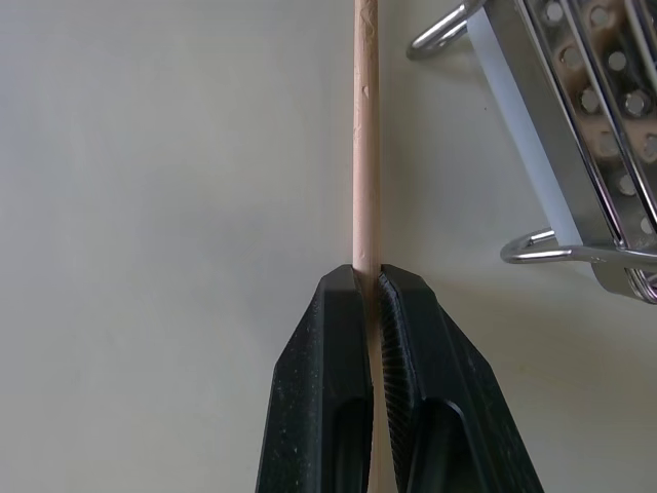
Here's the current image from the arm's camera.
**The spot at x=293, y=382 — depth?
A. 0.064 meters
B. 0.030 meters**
A

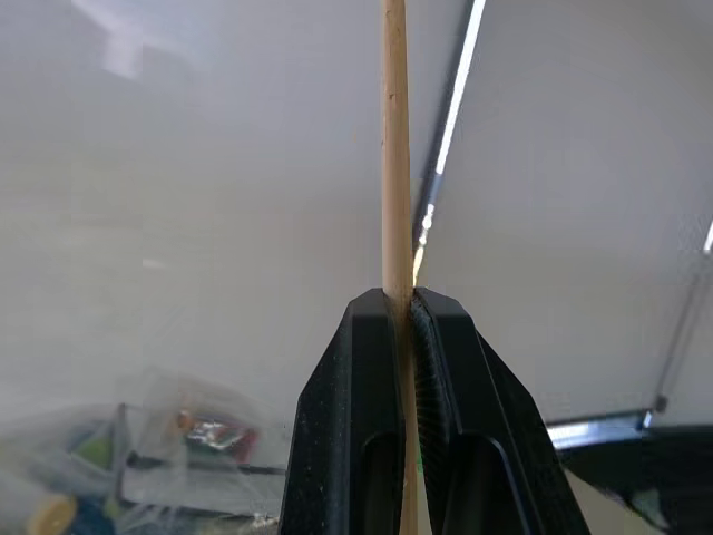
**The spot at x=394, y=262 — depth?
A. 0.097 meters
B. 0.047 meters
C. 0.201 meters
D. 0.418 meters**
A

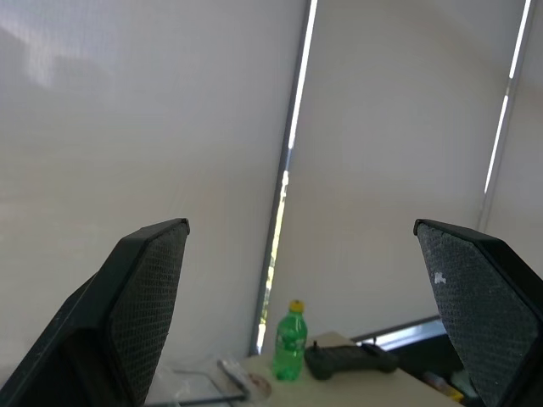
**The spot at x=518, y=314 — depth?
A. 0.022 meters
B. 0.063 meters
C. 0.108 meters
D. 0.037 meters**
B

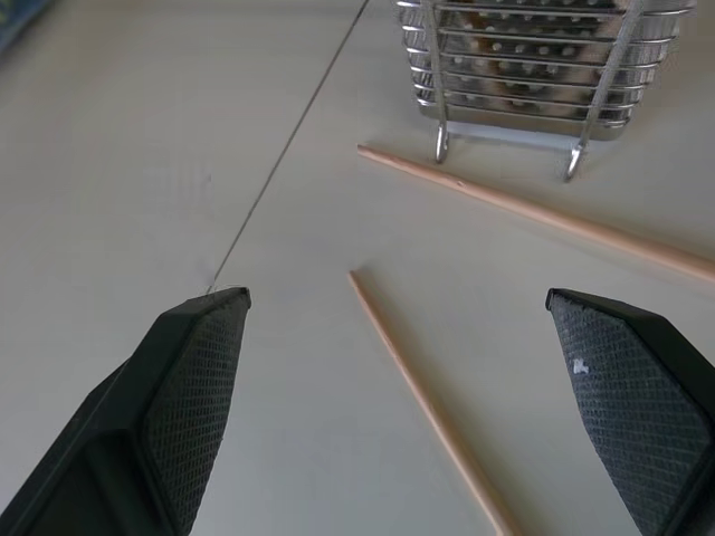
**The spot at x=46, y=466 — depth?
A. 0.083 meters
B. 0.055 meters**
B

